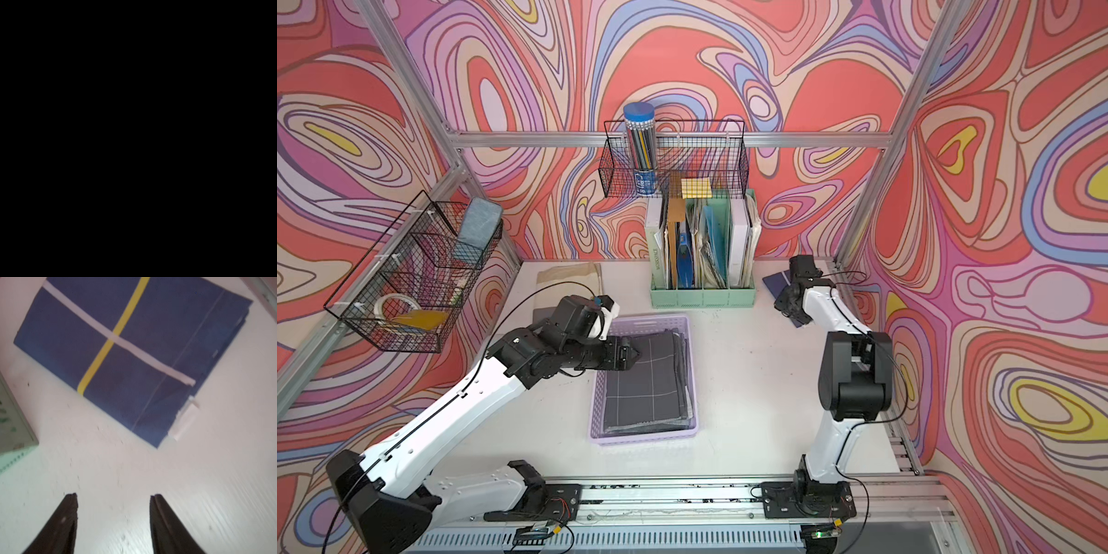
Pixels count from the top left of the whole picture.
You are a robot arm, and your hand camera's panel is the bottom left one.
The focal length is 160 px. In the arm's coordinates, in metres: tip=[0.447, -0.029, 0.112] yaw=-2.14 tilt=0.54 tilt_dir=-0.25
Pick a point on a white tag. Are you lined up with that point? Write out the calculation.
White tag: at (185, 420)
Where the gripper would land: (133, 464)
Error right in the image ≈ 0.060 m
Error up in the image ≈ 0.050 m
Image right, in the arm's axes = (cos(yaw), sin(yaw)) = (cos(-2.14), sin(-2.14)) = (-0.539, -0.842)
Image up, in the arm's axes = (-sin(yaw), cos(yaw)) = (0.842, -0.539)
Move = error right × image right + error up × image up = 0.060 × (-0.539, -0.842) + 0.050 × (0.842, -0.539) = (0.010, -0.077) m
Target = tip + move = (0.447, -0.029) + (0.010, -0.077) = (0.457, -0.106) m
Distance to move = √(0.010² + (-0.077)²) = 0.078 m
Lined up (within 0.02 m)? 0.078 ≥ 0.02, so no
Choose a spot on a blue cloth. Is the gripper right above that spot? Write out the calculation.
Blue cloth: at (132, 349)
Where the gripper would land: (133, 464)
Error right in the image ≈ 0.000 m
Error up in the image ≈ 0.127 m
Image right, in the arm's axes = (cos(yaw), sin(yaw)) = (cos(-2.14), sin(-2.14)) = (-0.539, -0.842)
Image up, in the arm's axes = (-sin(yaw), cos(yaw)) = (0.842, -0.539)
Move = error right × image right + error up × image up = 0.000 × (-0.539, -0.842) + 0.127 × (0.842, -0.539) = (0.107, -0.068) m
Target = tip + move = (0.447, -0.029) + (0.107, -0.068) = (0.554, -0.097) m
Distance to move = √(0.107² + (-0.068)²) = 0.127 m
Lined up (within 0.02 m)? 0.127 ≥ 0.02, so no
